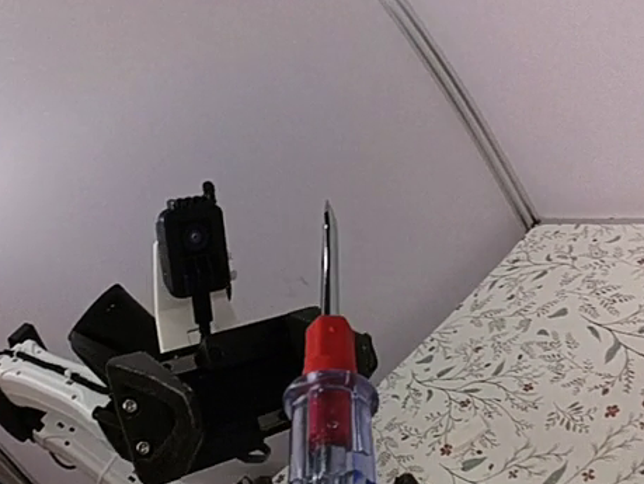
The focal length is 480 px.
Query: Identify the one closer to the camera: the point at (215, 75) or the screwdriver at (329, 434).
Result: screwdriver at (329, 434)
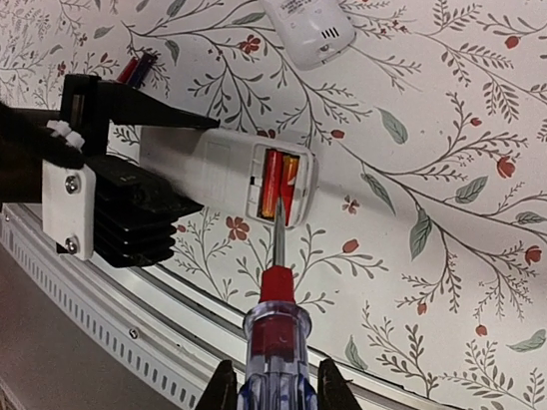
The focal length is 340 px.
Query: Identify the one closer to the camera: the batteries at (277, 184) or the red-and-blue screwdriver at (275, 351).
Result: red-and-blue screwdriver
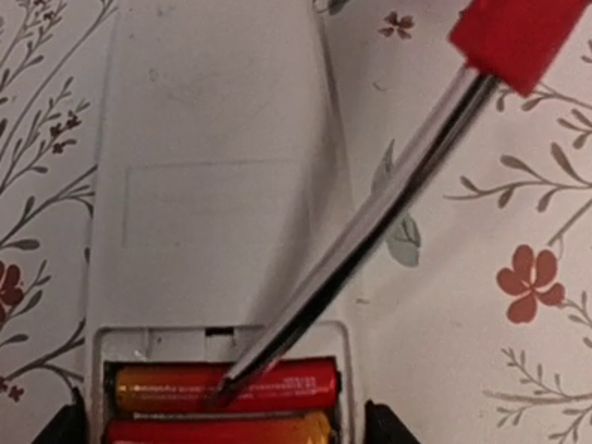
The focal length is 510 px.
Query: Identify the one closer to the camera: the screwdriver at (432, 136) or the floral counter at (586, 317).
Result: screwdriver
